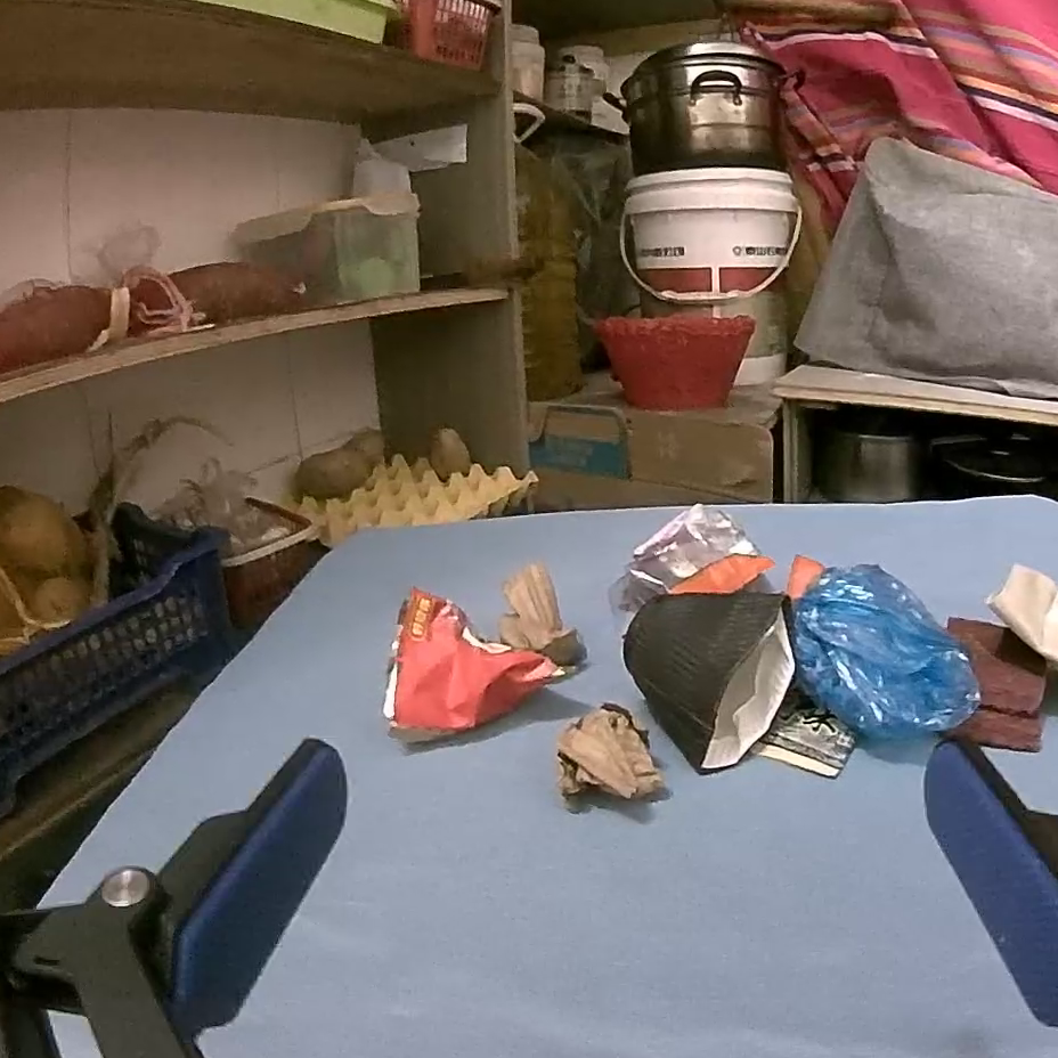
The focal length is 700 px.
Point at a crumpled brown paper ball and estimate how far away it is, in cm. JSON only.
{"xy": [610, 756], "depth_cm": 29.4}
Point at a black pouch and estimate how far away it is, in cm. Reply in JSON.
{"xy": [716, 676], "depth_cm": 31.5}
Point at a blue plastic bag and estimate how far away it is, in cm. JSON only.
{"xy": [881, 653], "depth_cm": 32.6}
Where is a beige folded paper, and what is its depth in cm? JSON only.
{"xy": [1052, 625], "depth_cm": 32.8}
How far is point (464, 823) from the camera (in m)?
0.294
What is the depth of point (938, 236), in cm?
88.0
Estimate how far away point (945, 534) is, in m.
0.577
